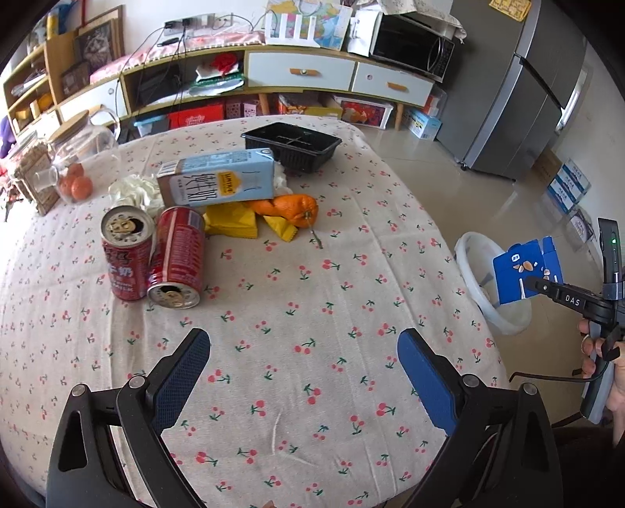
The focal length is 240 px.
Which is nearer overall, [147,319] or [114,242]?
[114,242]

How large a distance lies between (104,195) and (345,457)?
0.42m

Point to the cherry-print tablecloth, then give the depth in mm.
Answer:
[293, 297], 212 mm

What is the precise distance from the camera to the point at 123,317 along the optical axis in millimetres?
172

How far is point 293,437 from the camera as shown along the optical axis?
14.7 centimetres

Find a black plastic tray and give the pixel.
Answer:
(293, 146)

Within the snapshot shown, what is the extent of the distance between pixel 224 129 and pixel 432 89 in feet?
4.12

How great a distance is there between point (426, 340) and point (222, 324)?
19.0 centimetres

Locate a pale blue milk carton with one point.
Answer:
[217,181]

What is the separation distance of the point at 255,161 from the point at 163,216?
9.9 cm

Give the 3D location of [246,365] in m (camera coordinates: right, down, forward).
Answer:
(-0.047, 0.081, 0.174)

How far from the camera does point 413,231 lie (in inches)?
11.14

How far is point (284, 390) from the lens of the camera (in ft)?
0.55

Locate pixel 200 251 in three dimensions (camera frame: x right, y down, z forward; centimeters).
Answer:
(-9.0, -1.0, 19.2)

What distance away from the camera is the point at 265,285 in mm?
215

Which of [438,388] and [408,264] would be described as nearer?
[438,388]

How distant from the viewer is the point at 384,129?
1.13 meters

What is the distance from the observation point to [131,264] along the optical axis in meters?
0.14

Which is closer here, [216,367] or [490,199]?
[216,367]

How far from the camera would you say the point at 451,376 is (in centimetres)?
6.7
